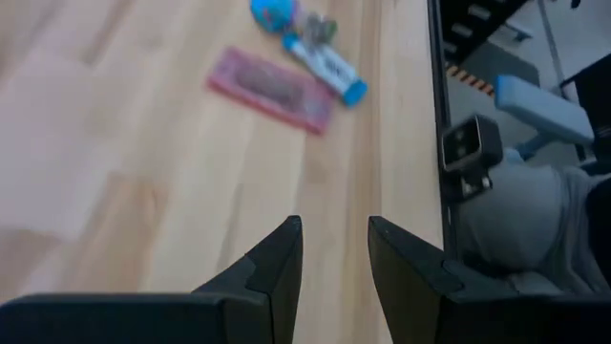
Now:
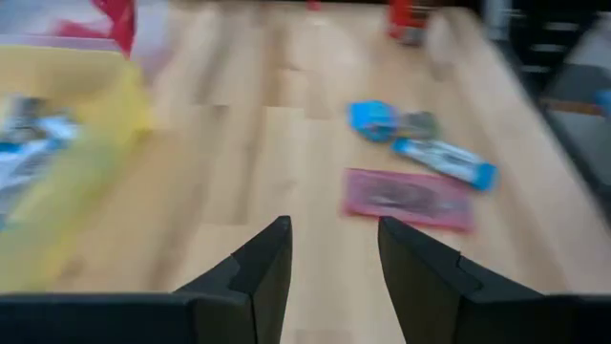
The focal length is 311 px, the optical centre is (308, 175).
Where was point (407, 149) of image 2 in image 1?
[294, 47]
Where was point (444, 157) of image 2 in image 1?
[326, 64]
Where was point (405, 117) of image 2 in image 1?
[306, 14]
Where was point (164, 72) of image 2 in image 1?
out of view
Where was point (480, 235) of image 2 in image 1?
[329, 139]
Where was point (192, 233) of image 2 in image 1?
[24, 58]
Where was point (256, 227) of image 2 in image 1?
[106, 73]
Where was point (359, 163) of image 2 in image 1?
[242, 46]
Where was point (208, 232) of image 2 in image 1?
[46, 62]
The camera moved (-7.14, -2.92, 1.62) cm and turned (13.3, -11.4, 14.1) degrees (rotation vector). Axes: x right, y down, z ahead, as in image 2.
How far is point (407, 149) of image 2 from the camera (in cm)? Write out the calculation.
In image 1: (294, 47)
Lens distortion: small
Corrected for the turn = (294, 47) rotated by (-13.3, 11.4, -14.1) degrees = (334, 124)
Shift in x = 334 - 407 = -73 px
Pixels from centre = 334 - 308 = 26 px
Depth = (focal length * move right - pixels from centre * move ahead) / shift = (311 * (-7.14) - 26 * 1.62) / (-73) = (-2220.54 - 42.12) / (-73) = -2262.66 / (-73) = 31.0 cm
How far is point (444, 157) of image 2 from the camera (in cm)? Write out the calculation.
In image 1: (326, 64)
Lens distortion: small
Corrected for the turn = (326, 64) rotated by (-13.3, 11.4, -14.1) degrees = (368, 130)
Shift in x = 368 - 444 = -76 px
Pixels from centre = 368 - 308 = 60 px
Depth = (focal length * move right - pixels from centre * move ahead) / shift = (311 * (-7.14) - 60 * 1.62) / (-76) = (-2220.54 - 97.2) / (-76) = -2317.74 / (-76) = 30.5 cm
